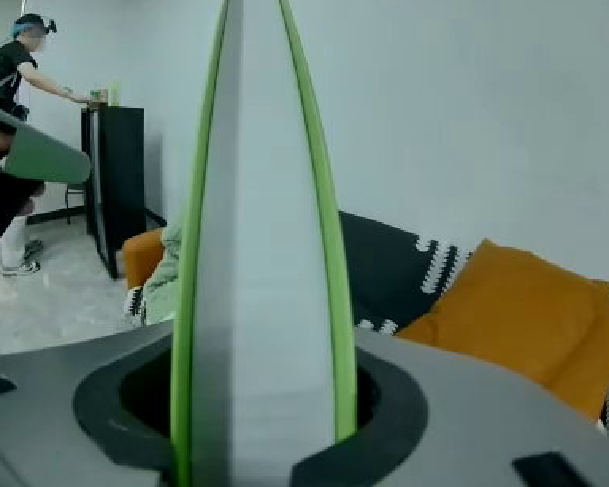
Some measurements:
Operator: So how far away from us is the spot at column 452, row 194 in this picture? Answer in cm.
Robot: 73.2 cm or so.
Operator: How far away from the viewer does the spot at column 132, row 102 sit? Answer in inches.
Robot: The camera is 66.4 in from the spot at column 132, row 102.
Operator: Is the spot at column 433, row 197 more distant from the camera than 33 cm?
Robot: yes
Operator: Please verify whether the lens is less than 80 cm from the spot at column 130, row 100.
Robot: no
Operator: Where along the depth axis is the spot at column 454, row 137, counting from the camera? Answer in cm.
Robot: It's 67.0 cm away.
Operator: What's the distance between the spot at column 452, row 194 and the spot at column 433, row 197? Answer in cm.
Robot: About 6.1 cm.
